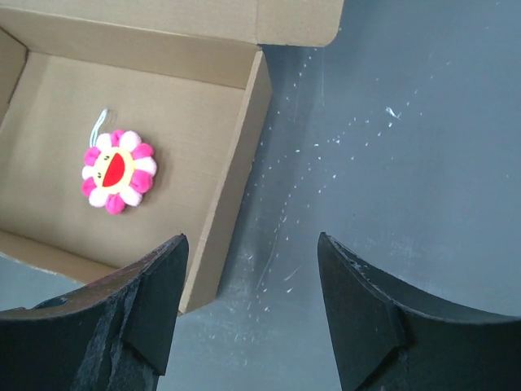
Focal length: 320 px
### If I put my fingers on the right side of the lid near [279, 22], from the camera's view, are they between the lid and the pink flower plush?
no

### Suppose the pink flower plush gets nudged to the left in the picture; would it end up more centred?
no

